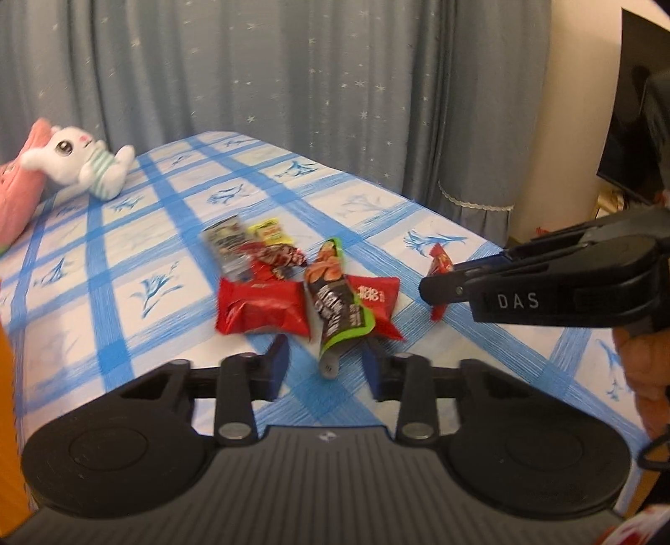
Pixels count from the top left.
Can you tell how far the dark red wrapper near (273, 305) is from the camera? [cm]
20.1 cm

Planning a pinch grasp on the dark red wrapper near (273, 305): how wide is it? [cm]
3.4 cm

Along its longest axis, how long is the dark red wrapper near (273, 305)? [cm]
6.0 cm

